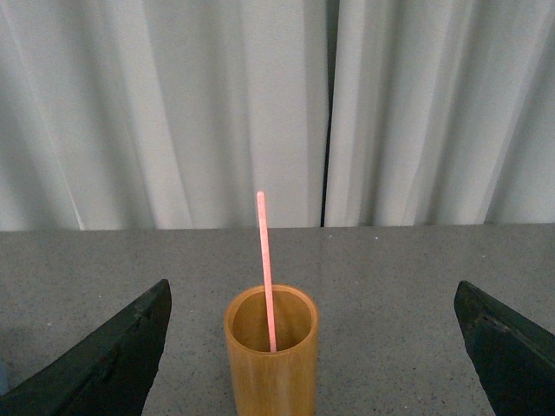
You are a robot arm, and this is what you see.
Q: I want the one farther from the camera, pixel (249, 346) or pixel (368, 15).
A: Pixel (368, 15) is further.
Q: For my depth test, please say which of pixel (261, 170) and pixel (356, 356) is the farther object.
A: Pixel (261, 170) lies farther out.
Q: Measure how far pixel (356, 356) and pixel (166, 143) are from each other. No need to be exact.
A: About 43 cm apart.
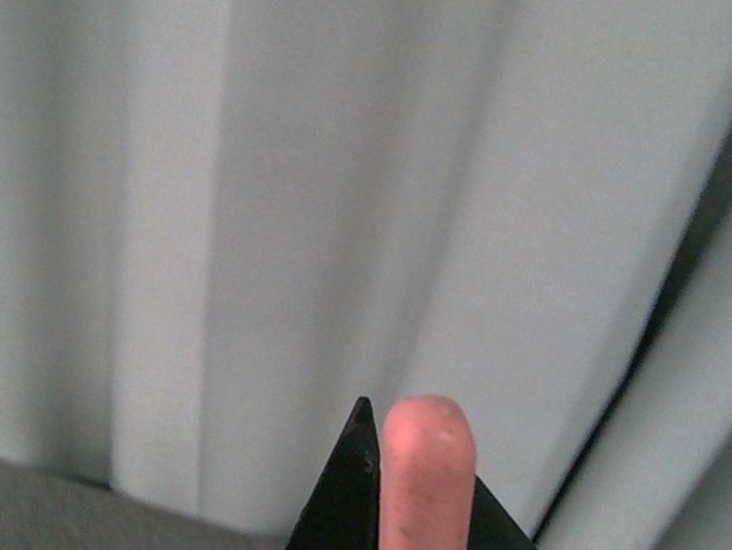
Q: I want the one farther from the camera, pixel (617, 148) or pixel (530, 467).
A: Pixel (530, 467) is further.
Q: For my depth test, please say which of pixel (557, 16) and pixel (165, 196) is the farther object.
A: Pixel (165, 196) lies farther out.
Q: Measure how far pixel (373, 4) and pixel (627, 148) are from each other. No need to be exact.
A: About 13 cm apart.
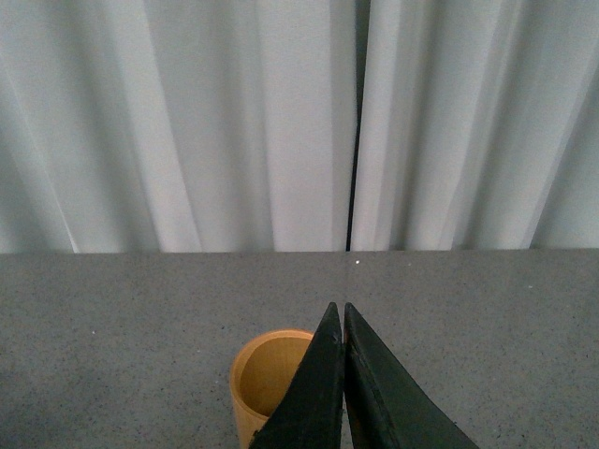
Q: I want the one farther from the camera, pixel (218, 98) or pixel (213, 362).
A: Pixel (218, 98) is further.
Q: For my depth test, please say which of pixel (197, 247) and pixel (495, 119) is the farther object.
A: Pixel (197, 247) lies farther out.
Q: Measure how far pixel (524, 47) and pixel (197, 247) are from each other. No need to be exact.
A: About 56 cm apart.
